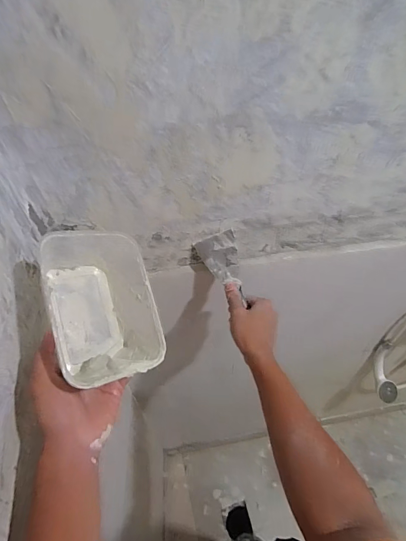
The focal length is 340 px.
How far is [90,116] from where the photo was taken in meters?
0.411

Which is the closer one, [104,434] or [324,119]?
[104,434]

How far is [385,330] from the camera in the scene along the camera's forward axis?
2.978 ft

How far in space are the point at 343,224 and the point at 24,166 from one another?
509mm

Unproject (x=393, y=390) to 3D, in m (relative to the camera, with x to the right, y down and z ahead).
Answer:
(0.578, 0.359, 0.981)

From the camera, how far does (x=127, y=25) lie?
34.9cm

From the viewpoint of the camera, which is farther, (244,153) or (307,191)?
(307,191)

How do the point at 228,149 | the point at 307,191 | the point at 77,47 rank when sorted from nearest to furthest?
the point at 77,47 → the point at 228,149 → the point at 307,191

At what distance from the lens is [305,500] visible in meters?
0.408

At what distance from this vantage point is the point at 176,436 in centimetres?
137.9

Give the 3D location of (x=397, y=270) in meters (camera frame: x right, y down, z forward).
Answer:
(0.498, -0.001, 0.817)

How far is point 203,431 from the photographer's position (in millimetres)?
1387

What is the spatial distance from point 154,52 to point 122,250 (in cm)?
23.5

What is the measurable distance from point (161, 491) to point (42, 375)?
1.099m

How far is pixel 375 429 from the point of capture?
1369mm

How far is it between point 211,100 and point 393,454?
4.991ft

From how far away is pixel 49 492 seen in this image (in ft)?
1.159

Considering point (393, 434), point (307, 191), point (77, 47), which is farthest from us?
point (393, 434)

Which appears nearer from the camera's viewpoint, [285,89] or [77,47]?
[77,47]

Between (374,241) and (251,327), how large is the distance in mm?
315

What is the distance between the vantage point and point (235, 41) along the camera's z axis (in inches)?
14.40

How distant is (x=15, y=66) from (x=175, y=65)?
165 millimetres

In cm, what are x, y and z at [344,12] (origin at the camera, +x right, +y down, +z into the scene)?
(16.1, -29.0, 35.7)
